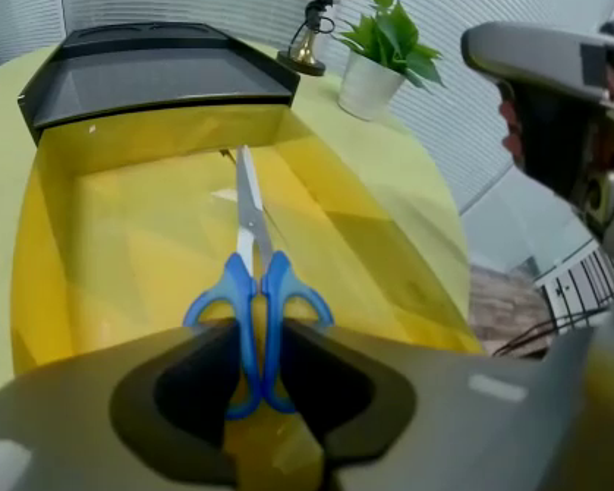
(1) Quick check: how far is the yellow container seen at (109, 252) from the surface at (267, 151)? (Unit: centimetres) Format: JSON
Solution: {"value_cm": 16.1}
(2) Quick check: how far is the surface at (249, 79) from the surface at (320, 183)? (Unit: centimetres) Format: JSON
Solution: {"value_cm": 11.5}
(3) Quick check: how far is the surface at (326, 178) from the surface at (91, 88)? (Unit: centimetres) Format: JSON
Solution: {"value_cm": 20.1}
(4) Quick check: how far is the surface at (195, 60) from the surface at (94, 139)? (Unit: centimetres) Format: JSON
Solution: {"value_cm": 13.9}
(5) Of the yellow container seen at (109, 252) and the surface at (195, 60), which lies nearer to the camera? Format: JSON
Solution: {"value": "yellow container seen at (109, 252)"}
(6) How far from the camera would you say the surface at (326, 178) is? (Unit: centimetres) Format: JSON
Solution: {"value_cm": 17.5}
